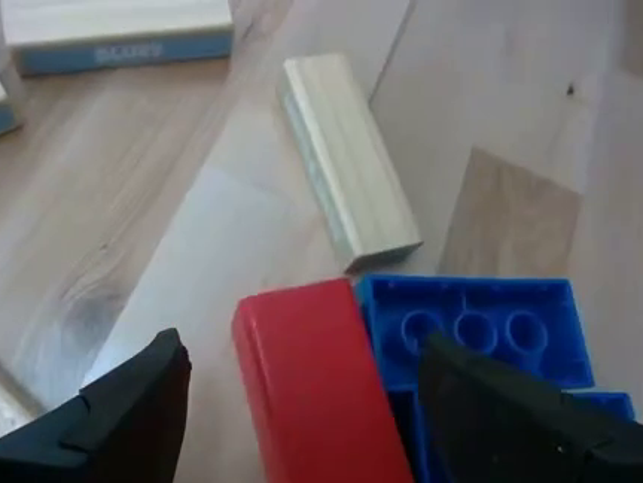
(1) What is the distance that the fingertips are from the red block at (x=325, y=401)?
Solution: Straight-line range from the fingertips to the red block at (x=325, y=401): 1.4 cm.
